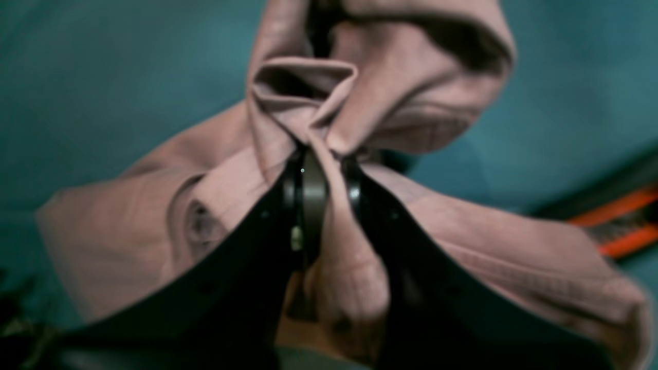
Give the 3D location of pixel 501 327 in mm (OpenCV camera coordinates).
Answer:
(29, 24, 48)

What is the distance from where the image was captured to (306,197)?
0.301ft

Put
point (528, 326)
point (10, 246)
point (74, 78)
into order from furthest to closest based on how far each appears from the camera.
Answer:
1. point (10, 246)
2. point (74, 78)
3. point (528, 326)

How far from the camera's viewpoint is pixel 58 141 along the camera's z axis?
0.950 feet

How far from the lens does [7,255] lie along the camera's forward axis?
39.5 centimetres

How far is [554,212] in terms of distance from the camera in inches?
4.84

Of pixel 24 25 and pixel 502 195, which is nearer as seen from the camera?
pixel 502 195

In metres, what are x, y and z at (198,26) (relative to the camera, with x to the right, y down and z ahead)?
(-0.092, -0.110, 0.194)

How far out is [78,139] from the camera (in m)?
0.274

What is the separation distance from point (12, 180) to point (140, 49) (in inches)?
11.83

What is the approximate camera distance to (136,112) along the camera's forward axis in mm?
234

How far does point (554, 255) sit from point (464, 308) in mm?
90

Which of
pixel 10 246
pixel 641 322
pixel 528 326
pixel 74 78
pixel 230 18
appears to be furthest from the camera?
pixel 10 246

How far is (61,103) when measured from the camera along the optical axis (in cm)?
27.4

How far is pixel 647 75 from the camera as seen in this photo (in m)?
0.112

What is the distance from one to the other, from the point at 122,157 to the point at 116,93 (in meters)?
0.055

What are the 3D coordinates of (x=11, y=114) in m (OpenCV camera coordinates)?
(-0.369, -0.082, 0.319)

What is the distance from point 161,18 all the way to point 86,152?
161mm

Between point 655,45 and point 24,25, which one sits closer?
point 655,45

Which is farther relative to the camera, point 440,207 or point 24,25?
point 24,25

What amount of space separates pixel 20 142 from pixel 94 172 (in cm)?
14.4

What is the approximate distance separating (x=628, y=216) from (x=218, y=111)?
0.750ft

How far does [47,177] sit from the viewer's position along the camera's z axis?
12.28 inches
